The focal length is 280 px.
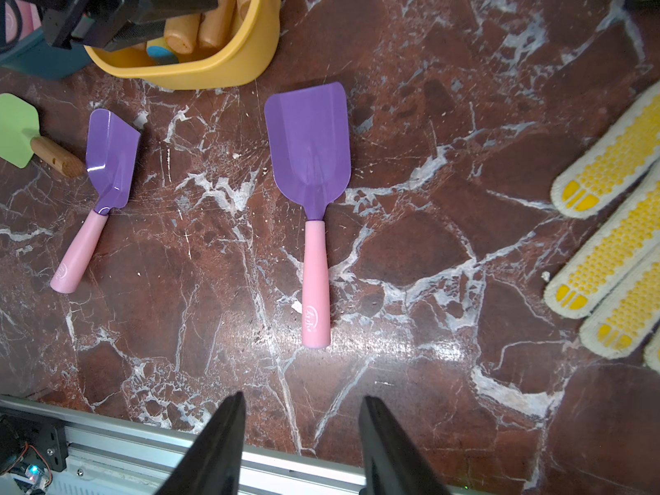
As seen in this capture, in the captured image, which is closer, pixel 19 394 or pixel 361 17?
pixel 361 17

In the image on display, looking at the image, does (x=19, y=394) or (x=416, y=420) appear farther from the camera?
(x=19, y=394)

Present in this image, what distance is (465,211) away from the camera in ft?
0.767

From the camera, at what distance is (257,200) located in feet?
0.869

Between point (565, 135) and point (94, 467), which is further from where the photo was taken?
point (94, 467)

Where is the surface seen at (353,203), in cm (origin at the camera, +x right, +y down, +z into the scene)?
(1.9, -3.6, 24.9)

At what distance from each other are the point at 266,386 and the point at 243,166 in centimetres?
21.1

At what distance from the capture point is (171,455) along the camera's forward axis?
320 millimetres

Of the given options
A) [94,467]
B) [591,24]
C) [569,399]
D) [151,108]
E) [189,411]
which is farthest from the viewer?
[94,467]

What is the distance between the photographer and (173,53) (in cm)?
23.7

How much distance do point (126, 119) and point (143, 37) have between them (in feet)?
0.370

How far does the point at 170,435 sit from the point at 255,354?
0.162 m

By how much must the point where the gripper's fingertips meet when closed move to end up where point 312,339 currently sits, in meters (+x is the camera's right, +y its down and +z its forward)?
(-0.006, 0.021, 0.140)

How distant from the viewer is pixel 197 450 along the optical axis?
6.5cm

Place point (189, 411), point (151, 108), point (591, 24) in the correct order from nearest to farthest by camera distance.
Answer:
point (591, 24)
point (151, 108)
point (189, 411)

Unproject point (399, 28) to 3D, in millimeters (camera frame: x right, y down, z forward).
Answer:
(53, -161, 227)

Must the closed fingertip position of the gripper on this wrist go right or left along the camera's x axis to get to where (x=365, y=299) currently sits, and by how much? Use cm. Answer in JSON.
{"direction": "right", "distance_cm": 4.0}

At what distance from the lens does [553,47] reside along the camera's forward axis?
21.2 centimetres

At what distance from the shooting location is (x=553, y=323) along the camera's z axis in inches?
9.14

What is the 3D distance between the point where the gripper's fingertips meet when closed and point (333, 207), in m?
0.180

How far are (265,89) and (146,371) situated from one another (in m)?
0.327

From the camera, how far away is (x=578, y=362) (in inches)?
9.15

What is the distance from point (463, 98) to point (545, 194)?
0.090 m

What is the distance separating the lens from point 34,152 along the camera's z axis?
284mm

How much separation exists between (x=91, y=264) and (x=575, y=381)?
0.493 meters

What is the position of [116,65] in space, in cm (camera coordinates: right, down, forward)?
(-17.7, -14.0, 21.3)

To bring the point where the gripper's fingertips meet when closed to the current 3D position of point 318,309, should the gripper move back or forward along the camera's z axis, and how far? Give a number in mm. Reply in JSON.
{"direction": "forward", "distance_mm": 142}
